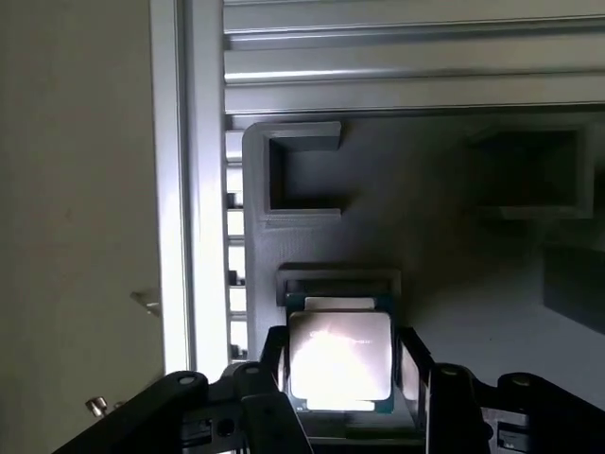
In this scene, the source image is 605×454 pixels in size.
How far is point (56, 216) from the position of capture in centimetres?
106.1

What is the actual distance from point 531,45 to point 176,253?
0.20 meters

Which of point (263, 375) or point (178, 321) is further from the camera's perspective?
point (178, 321)

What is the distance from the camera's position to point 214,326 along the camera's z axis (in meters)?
0.19

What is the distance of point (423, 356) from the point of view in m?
0.12

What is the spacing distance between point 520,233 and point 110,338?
3.777 feet

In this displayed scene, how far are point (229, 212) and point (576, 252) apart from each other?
156 mm

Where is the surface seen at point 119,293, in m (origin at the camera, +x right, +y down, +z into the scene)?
(-0.521, 0.178, 1.056)

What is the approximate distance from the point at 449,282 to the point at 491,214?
0.133 ft

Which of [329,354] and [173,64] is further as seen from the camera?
[173,64]

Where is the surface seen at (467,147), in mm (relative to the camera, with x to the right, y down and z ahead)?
(77, -39, 171)

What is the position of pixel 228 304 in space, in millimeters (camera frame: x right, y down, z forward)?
(-38, 38, 193)

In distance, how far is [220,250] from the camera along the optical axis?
0.19 metres

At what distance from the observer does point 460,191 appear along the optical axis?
0.17m

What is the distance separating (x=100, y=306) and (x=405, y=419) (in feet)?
3.58

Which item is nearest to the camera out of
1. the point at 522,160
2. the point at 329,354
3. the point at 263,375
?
the point at 263,375

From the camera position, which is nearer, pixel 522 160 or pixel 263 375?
pixel 263 375

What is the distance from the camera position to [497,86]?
175 millimetres

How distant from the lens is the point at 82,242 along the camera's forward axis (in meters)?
1.06

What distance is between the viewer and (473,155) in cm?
17.1

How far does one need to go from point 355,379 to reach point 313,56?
14.8cm

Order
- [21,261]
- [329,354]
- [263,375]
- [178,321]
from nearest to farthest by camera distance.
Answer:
[263,375]
[329,354]
[178,321]
[21,261]

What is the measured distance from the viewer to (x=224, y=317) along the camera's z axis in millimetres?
193
